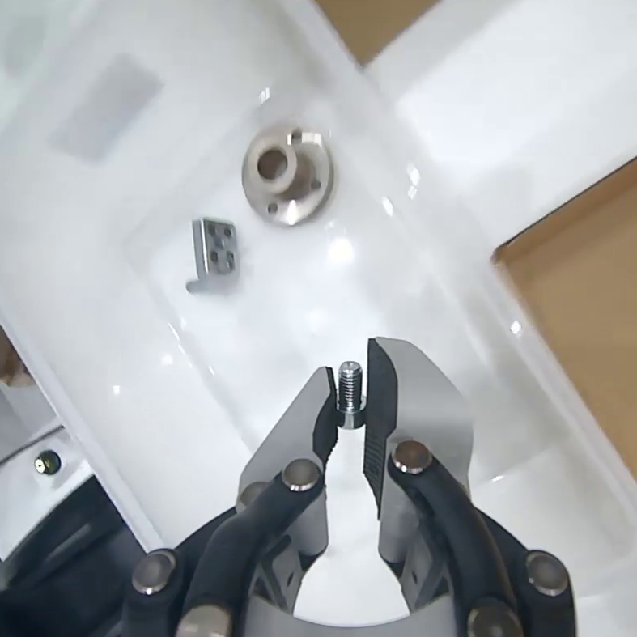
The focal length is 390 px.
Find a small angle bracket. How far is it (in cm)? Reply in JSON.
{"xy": [216, 255], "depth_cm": 24.2}
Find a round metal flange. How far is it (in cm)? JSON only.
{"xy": [289, 176], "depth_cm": 22.8}
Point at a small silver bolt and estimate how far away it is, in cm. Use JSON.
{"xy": [348, 397], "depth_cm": 11.7}
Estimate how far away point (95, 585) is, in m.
0.667
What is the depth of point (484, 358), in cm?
23.5
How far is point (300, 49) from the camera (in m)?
0.222
